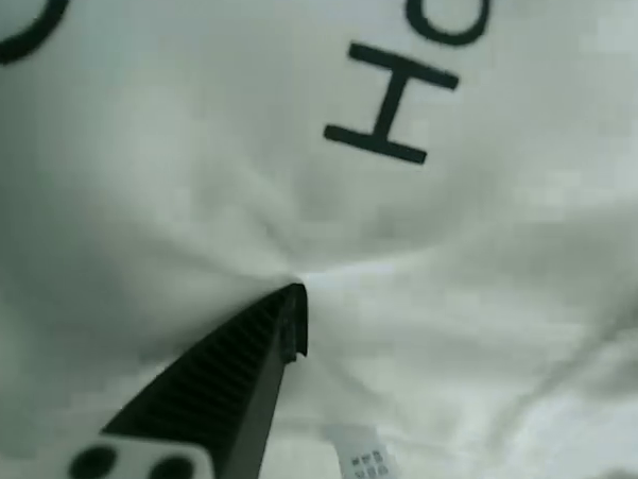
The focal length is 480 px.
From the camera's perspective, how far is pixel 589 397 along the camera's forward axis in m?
0.16

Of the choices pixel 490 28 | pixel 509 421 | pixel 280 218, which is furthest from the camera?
pixel 509 421

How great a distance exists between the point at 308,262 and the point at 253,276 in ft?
0.05

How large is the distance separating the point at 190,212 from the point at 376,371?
79 millimetres

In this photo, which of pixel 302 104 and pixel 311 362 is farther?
pixel 311 362

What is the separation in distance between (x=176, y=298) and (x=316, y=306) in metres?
0.04

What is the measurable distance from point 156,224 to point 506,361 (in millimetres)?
114

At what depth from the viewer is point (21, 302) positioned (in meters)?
0.14

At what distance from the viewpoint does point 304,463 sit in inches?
7.20

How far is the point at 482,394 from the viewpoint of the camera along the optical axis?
161 millimetres

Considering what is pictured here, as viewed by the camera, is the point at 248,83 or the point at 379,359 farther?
the point at 379,359

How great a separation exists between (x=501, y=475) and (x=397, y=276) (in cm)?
10.3

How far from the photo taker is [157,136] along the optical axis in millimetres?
118

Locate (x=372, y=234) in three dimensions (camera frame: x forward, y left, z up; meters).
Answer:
(0.131, -0.015, 0.001)

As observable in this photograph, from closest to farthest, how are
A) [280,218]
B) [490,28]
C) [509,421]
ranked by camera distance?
[490,28], [280,218], [509,421]

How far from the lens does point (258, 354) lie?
10.7 cm

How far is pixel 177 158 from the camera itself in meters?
0.12

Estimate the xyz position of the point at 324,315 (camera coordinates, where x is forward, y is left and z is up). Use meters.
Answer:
(0.147, -0.002, -0.024)

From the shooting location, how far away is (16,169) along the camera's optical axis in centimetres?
12.3

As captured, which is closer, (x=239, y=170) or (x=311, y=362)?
(x=239, y=170)

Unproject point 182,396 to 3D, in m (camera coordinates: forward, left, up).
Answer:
(0.094, 0.026, -0.030)

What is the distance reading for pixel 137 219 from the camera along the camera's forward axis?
0.423 ft

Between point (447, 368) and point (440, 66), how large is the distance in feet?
0.31
